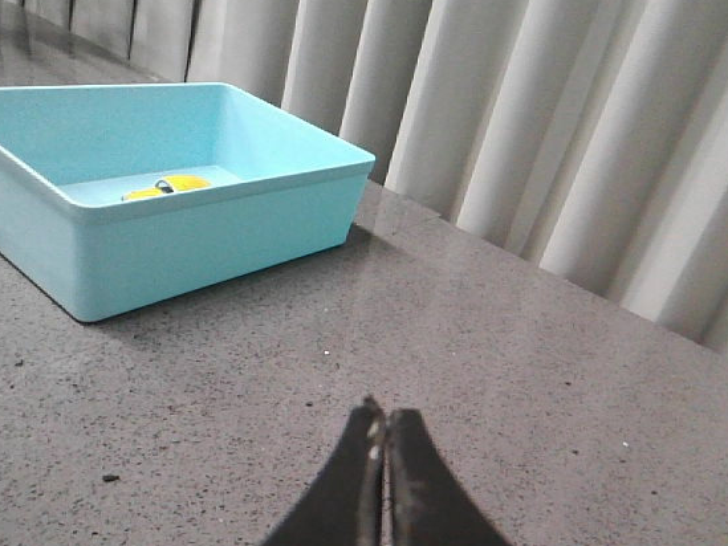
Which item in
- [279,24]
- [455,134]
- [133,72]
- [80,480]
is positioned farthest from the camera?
[133,72]

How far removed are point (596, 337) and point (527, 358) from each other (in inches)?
4.20

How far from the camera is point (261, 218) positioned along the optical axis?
0.572 m

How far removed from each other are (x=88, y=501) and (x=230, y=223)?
0.250 meters

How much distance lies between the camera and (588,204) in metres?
0.706

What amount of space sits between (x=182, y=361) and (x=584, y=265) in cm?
47.1

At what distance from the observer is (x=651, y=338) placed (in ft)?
2.198

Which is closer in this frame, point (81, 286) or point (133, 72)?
point (81, 286)

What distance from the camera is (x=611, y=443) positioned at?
501 mm

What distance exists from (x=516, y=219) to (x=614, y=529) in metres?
0.447

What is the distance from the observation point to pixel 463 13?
2.422 feet

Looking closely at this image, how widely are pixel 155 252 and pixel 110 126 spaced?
0.832 feet

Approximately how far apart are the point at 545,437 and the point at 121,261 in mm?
342

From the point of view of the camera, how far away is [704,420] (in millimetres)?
555

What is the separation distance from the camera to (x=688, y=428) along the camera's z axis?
0.540m

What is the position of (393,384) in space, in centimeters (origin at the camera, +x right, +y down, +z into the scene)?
(2.3, 8.8, 50.9)

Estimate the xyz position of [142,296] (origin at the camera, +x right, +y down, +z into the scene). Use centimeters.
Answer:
(-17.2, 1.8, 51.6)

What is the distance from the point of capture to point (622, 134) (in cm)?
66.3

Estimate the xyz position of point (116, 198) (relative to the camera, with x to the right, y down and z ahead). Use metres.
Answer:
(-0.252, -0.076, 0.678)

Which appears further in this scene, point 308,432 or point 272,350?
point 272,350

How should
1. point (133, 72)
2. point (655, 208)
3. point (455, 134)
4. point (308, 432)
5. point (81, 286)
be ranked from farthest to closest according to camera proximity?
point (133, 72), point (455, 134), point (655, 208), point (81, 286), point (308, 432)

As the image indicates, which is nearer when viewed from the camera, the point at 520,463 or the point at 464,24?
the point at 520,463

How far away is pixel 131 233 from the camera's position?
476mm
